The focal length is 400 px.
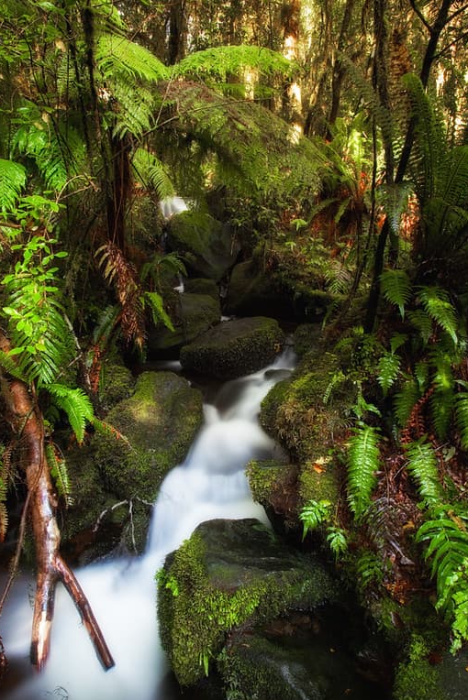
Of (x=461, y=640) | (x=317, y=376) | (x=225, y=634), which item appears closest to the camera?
(x=461, y=640)

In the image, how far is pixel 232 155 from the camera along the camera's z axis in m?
3.65

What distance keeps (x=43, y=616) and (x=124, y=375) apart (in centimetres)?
240

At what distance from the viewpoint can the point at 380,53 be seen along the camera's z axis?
2.86 m

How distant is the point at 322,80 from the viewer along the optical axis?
7718 millimetres

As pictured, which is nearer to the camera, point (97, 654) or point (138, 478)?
point (97, 654)

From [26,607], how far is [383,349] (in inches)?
126

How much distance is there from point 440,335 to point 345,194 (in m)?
3.84

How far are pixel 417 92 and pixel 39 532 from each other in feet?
11.6

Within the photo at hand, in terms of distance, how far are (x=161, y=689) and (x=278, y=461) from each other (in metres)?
1.76

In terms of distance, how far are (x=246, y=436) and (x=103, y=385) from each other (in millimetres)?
1556

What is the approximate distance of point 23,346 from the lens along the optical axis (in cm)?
245

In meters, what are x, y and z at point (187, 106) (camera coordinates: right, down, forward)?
(-0.37, -1.92, 3.27)

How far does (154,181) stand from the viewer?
138 inches

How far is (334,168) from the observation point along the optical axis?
5702mm

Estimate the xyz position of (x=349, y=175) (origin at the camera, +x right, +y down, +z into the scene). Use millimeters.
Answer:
(1540, -2338, 5583)

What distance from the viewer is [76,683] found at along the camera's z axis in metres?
2.49

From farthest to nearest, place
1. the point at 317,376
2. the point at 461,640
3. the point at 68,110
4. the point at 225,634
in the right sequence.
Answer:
the point at 317,376 > the point at 68,110 > the point at 225,634 > the point at 461,640

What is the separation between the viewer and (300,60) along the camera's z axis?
820 cm

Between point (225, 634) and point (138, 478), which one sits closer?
point (225, 634)

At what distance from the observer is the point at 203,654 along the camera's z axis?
2.27 m

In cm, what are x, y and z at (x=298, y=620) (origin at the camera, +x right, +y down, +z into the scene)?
(40, 169, 246)

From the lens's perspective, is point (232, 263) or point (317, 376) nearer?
point (317, 376)
